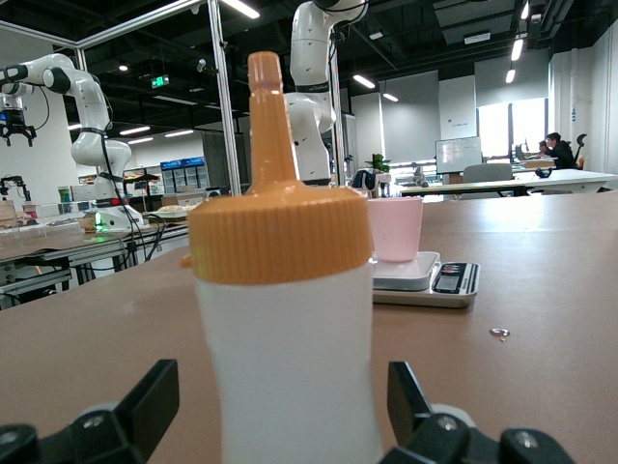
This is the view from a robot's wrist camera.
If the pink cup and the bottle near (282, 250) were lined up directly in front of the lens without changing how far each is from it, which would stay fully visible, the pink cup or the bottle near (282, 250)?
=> the bottle
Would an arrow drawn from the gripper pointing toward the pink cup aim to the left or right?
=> right
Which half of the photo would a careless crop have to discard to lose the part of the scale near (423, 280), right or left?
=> right
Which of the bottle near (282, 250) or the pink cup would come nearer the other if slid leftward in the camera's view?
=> the pink cup
